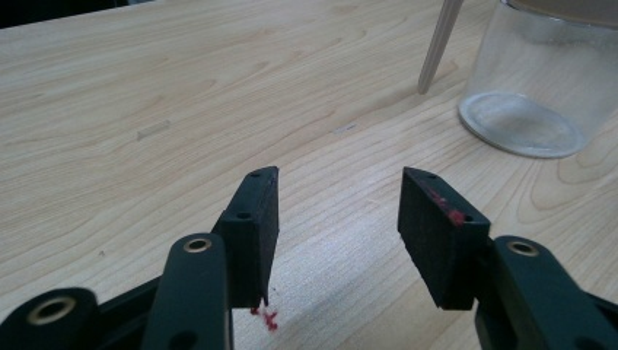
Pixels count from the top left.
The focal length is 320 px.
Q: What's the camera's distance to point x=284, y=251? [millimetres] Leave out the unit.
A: 145
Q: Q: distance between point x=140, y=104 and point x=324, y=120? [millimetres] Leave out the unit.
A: 136
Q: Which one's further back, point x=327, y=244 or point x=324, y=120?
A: point x=324, y=120
